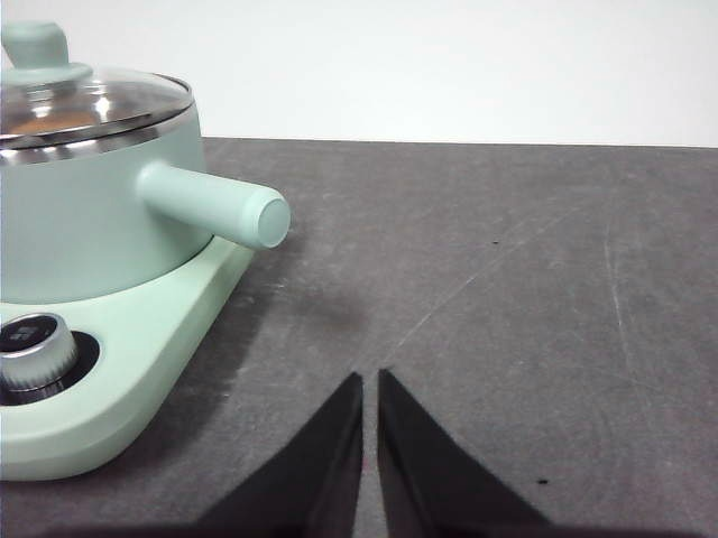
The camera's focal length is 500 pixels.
Q1. Is the gap between the camera and the spot at (236, 345) smaller than 0.16 m?
Options: No | Yes
A1. No

Q2. Measure the spot at (449, 460) to the spot at (182, 402), straight line.
Options: 1.56 m | 0.85 m | 0.25 m | 0.46 m
A2. 0.25 m

Q3. Judging from the image, how far is the spot at (407, 275) from the spot at (588, 455)?
Options: 0.20 m | 0.10 m
A3. 0.20 m

Q4. Of the spot at (689, 107) and the spot at (588, 455), is the latter farther from the camera?
Options: Yes | No
A4. No

Q5. Work out how far the spot at (75, 519) is from the camera's viewpoint.
Options: 0.95 m | 0.47 m | 0.23 m
A5. 0.23 m

Q6. Which has the larger distance to the camera, the spot at (182, 402) or the spot at (449, 460)?
Options: the spot at (449, 460) | the spot at (182, 402)
A6. the spot at (182, 402)

Q7. Say the depth of the spot at (407, 275).
Options: 0.42 m | 0.22 m
A7. 0.42 m

